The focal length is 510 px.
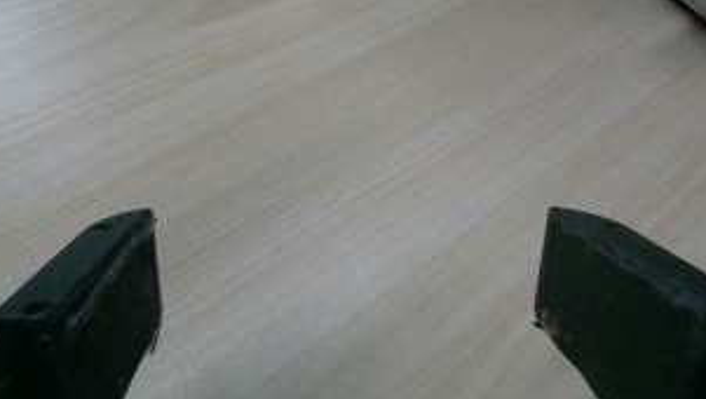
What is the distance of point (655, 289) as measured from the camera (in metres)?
0.072

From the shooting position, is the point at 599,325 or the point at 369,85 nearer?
the point at 599,325

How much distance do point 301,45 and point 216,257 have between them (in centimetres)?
9.8

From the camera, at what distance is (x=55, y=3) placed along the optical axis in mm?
198

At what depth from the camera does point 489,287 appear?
0.151 meters

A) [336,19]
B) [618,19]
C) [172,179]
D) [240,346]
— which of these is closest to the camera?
[240,346]

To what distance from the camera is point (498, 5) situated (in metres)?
0.232

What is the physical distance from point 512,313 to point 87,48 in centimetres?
17.5

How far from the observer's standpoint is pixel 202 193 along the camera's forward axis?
156mm

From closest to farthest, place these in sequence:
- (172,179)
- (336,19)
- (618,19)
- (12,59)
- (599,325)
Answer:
(599,325), (172,179), (12,59), (336,19), (618,19)

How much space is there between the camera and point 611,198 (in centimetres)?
17.6

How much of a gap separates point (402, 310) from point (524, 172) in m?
0.069

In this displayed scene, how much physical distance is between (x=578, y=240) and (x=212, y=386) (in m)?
0.090

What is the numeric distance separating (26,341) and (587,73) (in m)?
0.214

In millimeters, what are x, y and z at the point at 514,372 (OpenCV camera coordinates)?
(42, 45, 138)

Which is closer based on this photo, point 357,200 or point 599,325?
point 599,325

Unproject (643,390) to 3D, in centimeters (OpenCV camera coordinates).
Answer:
(4.1, 2.7, 7.6)

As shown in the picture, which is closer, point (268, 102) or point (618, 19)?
point (268, 102)

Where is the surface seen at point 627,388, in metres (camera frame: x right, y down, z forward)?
(0.041, 0.028, 0.079)

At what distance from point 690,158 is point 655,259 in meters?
0.139

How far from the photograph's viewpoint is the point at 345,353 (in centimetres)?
13.4

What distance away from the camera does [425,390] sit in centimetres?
13.1

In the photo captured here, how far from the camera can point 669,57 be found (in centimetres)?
22.5
